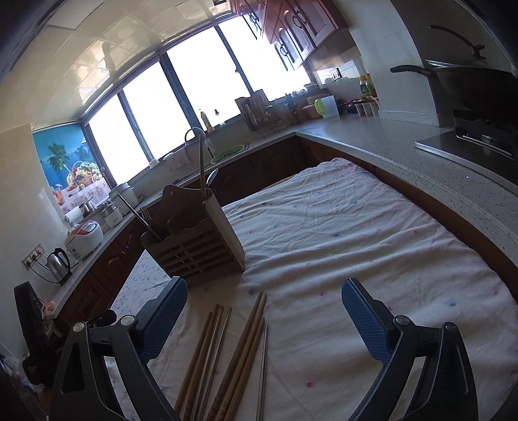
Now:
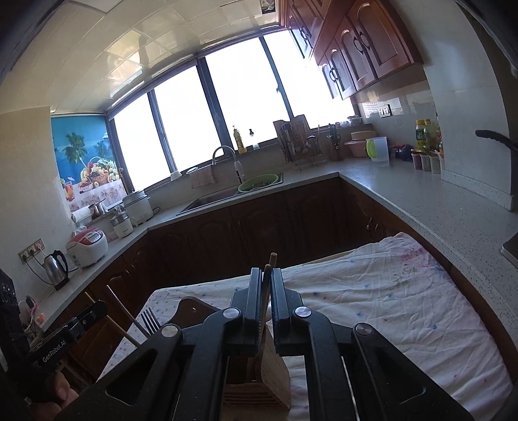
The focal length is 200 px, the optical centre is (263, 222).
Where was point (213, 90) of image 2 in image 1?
[178, 81]
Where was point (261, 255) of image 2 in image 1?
hidden
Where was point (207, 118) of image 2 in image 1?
[175, 107]
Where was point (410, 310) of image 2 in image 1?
[334, 197]
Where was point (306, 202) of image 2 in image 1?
[271, 162]
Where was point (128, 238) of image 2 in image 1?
[119, 225]
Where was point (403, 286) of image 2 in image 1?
[331, 185]
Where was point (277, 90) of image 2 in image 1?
[236, 71]
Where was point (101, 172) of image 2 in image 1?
[84, 174]
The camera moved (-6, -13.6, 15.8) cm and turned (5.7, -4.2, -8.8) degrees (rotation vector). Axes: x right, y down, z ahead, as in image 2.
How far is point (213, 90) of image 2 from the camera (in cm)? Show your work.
In image 1: (178, 81)
Lens distortion: too large to triangulate
Depth: about 159.0 cm
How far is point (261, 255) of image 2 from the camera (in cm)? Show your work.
In image 1: hidden, so can't triangulate
Depth: about 134.4 cm
